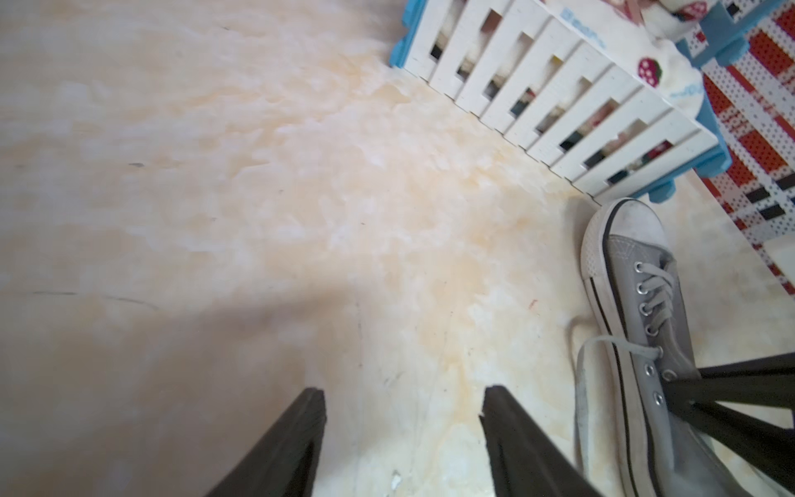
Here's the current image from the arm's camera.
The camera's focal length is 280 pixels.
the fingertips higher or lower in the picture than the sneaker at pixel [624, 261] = Lower.
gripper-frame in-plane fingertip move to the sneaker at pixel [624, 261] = 191 millimetres to the right and 32 millimetres down.
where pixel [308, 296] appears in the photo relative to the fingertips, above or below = Above.
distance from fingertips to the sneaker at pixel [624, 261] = 242 millimetres.
